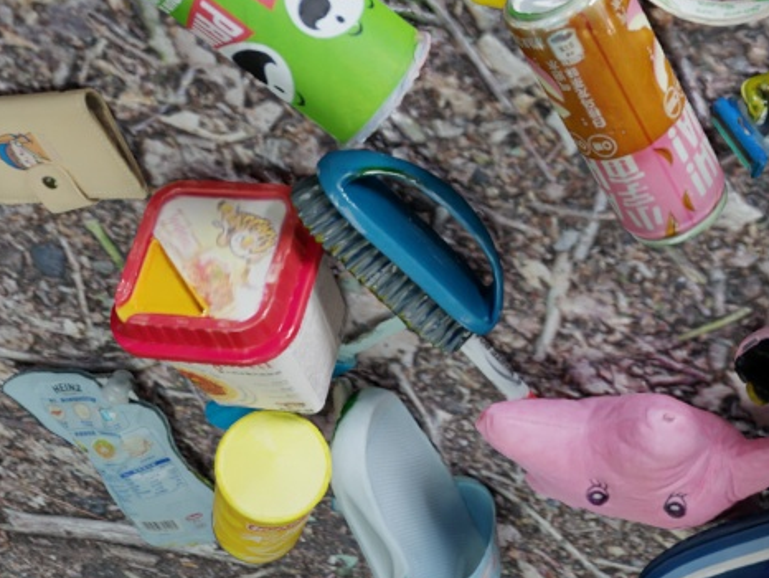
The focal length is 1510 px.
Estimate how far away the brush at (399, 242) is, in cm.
84.7
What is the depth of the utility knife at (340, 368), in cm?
99.9
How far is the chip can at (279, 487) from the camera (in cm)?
102.4
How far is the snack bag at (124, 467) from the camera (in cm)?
113.1
